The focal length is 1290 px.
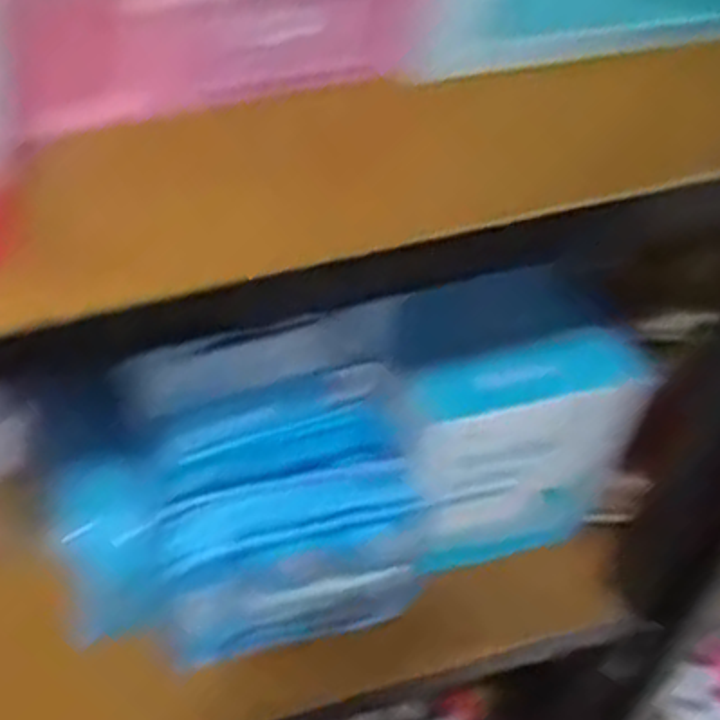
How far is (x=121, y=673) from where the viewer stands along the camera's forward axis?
80.1 cm

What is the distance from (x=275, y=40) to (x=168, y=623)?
0.317 meters

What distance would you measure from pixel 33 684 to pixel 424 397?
32.1 cm

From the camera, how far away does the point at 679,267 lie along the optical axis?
680 millimetres

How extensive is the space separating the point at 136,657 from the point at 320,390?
0.822 feet

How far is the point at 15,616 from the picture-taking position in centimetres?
77.7

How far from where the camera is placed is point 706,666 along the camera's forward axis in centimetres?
102.1

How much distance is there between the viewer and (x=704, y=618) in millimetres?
975

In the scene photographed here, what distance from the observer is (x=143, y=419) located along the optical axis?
0.648 metres

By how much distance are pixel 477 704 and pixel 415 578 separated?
0.757ft

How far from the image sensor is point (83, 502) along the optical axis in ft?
2.117

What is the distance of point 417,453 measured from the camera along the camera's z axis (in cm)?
68.6

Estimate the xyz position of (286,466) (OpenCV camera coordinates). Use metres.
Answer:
(-0.038, 0.055, 0.669)

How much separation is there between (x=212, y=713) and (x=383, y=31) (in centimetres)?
46.6

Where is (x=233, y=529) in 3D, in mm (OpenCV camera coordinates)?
(-65, 87, 660)

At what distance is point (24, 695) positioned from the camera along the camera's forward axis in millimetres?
787

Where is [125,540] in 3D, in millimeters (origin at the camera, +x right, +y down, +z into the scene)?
(-120, 92, 649)

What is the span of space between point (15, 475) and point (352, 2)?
0.311m
